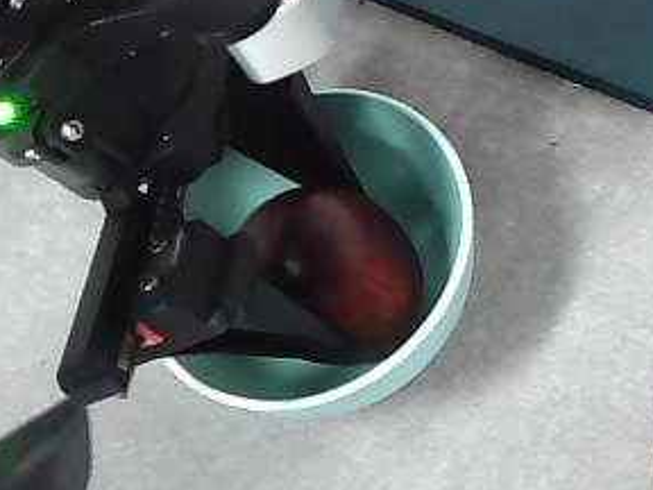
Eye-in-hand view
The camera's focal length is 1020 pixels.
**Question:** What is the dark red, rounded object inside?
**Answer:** A mint green bowl

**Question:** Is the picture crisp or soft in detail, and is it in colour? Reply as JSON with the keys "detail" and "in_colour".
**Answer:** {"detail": "soft", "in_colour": true}

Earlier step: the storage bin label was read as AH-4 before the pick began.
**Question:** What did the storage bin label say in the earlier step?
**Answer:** The storage bin label said AH-4.

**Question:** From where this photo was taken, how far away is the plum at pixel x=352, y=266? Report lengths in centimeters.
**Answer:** 32.9 cm

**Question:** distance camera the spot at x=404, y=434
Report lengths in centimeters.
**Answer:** 36.2 cm

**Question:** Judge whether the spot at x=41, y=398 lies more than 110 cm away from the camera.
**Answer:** No

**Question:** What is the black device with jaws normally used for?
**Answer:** Grasping and moving objects

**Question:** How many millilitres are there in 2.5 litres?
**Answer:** 2500 millilitres

